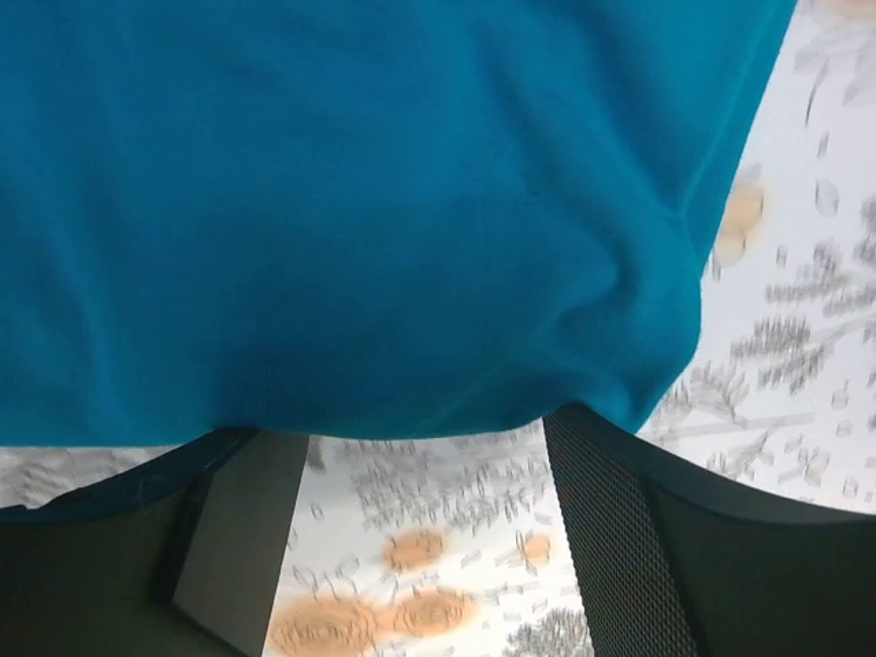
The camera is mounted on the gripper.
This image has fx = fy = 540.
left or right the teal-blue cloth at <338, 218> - Left
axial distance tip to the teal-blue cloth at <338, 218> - 1.1 cm
